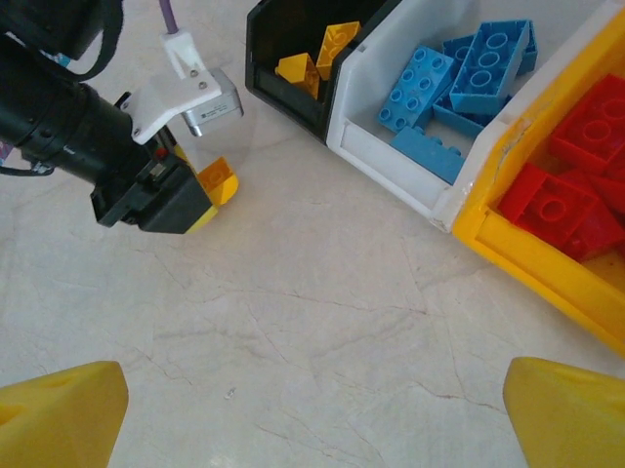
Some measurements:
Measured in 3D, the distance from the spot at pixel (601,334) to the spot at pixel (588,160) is 94 millimeters.
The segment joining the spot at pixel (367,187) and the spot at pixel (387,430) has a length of 177 millimeters.
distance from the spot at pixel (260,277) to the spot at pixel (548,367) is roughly 256 millimeters
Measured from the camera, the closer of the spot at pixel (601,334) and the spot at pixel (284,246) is the spot at pixel (601,334).
